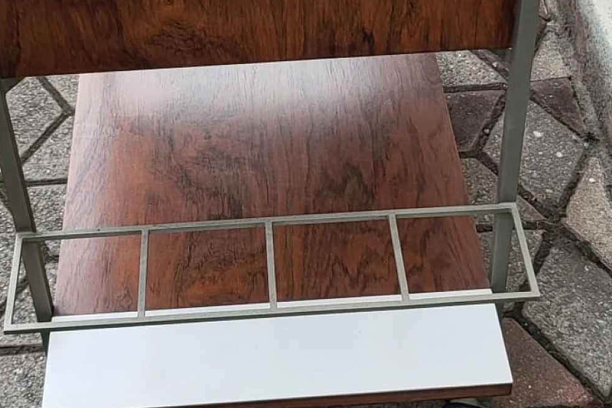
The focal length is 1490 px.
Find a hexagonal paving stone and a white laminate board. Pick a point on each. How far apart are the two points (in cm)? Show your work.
Hexagonal paving stone: pixel (584, 314), depth ≈ 149.9 cm
White laminate board: pixel (274, 360), depth ≈ 132.7 cm
Offset across the image ≈ 31.5 cm
Depth offset = 149.9 - 132.7 = 17.2 cm
Distance = √(offset across the image² + depth offset²) = √(31.5² + 17.2²) = 35.9 cm
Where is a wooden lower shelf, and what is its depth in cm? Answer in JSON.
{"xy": [252, 178], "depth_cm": 148.0}
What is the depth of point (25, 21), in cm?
117.4
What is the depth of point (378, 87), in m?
1.578
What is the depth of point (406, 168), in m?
1.482
